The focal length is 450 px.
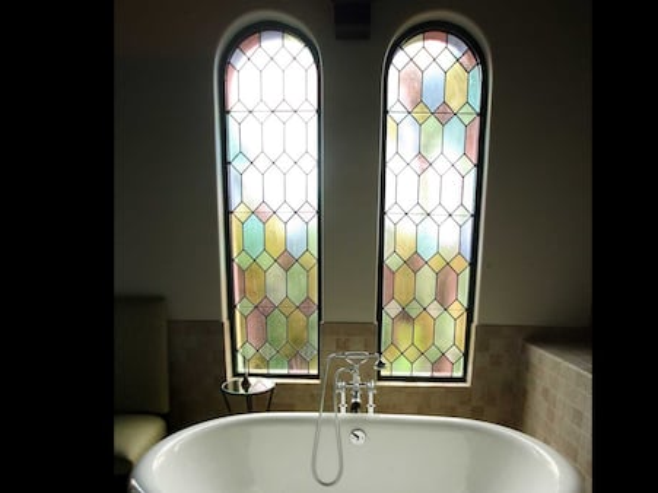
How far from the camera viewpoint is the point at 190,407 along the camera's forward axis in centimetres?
222

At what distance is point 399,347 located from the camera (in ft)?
7.25

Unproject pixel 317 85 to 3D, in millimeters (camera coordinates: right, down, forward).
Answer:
(-54, -760, 2131)

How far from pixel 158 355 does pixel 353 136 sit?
4.39ft

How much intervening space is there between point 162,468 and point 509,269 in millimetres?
1619

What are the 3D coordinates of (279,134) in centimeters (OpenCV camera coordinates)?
(-24, -54, 219)

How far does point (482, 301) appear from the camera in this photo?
2089 mm

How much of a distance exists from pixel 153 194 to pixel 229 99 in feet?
1.90

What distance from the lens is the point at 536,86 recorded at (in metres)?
1.97

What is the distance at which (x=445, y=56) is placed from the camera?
6.87ft

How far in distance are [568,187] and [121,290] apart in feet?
6.98

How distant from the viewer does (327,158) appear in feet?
6.76

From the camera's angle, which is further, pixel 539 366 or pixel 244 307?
pixel 244 307

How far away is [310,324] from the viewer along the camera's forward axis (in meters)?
2.23

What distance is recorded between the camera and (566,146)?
1.98m

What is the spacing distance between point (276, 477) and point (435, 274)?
112 centimetres

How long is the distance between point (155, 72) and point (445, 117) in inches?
53.3

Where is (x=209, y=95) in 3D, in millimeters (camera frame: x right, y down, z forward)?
(-547, -693, 2101)

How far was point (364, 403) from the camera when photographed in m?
2.13
